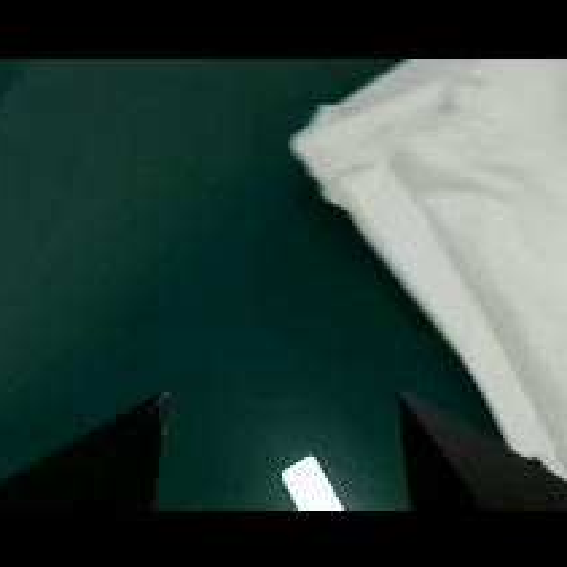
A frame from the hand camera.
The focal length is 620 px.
point (546,184) further than 20 centimetres from cam
A) Yes B) No
-> A) Yes
point (122,420) vs point (495,95), which is further away
A) point (495,95) B) point (122,420)
-> A) point (495,95)
What is the depth value of point (546,181)?
A) 65 centimetres B) 159 centimetres C) 102 centimetres D) 42 centimetres
-> D) 42 centimetres
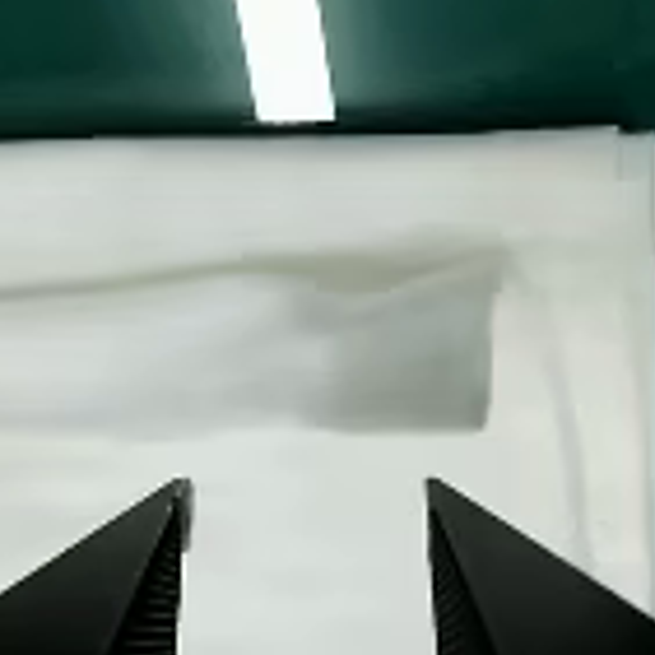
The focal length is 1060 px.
point (44,582) further than 20 centimetres from cam
A) No B) Yes
-> A) No
What is the depth value of point (610,596)?
A) 6 centimetres B) 3 centimetres C) 13 centimetres D) 27 centimetres
-> C) 13 centimetres
